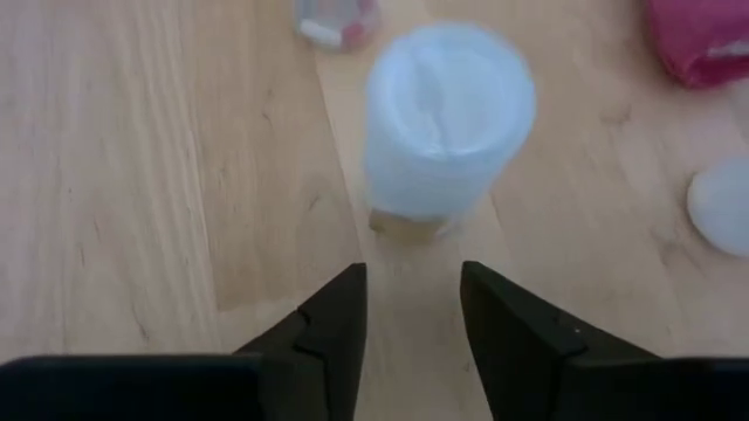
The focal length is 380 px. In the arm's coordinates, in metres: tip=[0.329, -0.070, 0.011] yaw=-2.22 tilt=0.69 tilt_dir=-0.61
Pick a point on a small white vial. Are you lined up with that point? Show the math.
Small white vial: at (448, 129)
Spot straight below the gripper: (410, 283)
Gap right in the picture ≈ 0.004 m
Gap up in the picture ≈ 0.021 m
Picture right, in the arm's axes = (cos(yaw), sin(yaw)) = (cos(-2.22), sin(-2.22)) = (-0.605, -0.797)
Picture up, in the arm's axes = (-sin(yaw), cos(yaw)) = (0.797, -0.605)
Move = gap right × picture right + gap up × picture up = 0.004 × (-0.605, -0.797) + 0.021 × (0.797, -0.605) = (0.014, -0.016) m
New position = tip + move = (0.329, -0.070) + (0.014, -0.016) = (0.343, -0.086) m
Distance to move = √(0.014² + (-0.016)²) = 0.021 m
Lined up (within 0.02 m)? 0.021 ≥ 0.02, so no
